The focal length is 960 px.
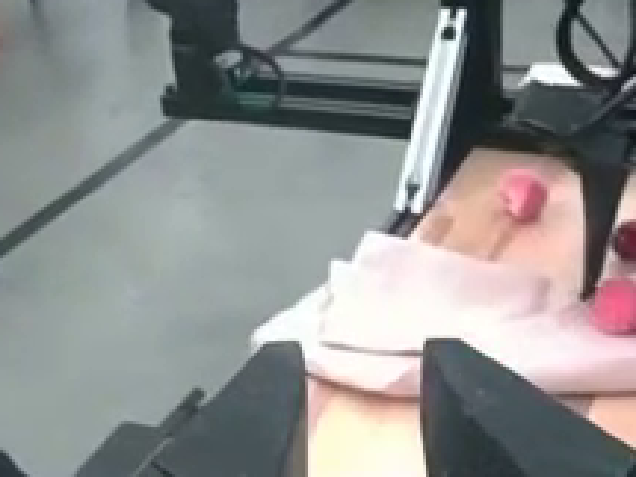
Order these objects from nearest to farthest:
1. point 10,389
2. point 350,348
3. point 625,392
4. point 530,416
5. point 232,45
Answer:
1. point 530,416
2. point 625,392
3. point 350,348
4. point 232,45
5. point 10,389

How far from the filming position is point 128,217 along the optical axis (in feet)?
8.05

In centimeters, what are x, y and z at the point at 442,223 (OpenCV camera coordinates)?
(8.0, -1.0, 62.9)

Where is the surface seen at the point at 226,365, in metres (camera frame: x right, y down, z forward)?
(-0.182, 0.248, 1.889)

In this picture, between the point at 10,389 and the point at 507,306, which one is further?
the point at 10,389

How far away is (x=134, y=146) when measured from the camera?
2844 millimetres

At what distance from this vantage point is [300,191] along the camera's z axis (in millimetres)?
2508

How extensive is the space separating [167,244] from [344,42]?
4.156ft

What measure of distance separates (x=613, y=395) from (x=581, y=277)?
10.8 centimetres

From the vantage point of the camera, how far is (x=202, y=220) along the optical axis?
2.41 metres

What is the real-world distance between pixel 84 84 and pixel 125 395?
5.860ft

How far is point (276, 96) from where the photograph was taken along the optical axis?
0.80m

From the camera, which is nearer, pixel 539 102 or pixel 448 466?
pixel 448 466

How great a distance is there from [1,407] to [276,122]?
126.6cm

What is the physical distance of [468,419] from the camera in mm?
89

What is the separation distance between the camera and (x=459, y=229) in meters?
0.62

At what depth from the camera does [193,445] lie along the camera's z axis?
0.258 ft

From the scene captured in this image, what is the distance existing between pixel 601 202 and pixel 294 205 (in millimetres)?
1969

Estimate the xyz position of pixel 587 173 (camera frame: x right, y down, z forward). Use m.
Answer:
(0.134, -0.033, 0.485)

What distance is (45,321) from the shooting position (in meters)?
2.08

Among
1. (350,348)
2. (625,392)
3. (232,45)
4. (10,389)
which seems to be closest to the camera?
(625,392)

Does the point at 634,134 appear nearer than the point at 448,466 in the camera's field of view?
No

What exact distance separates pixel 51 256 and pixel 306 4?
5.927 ft
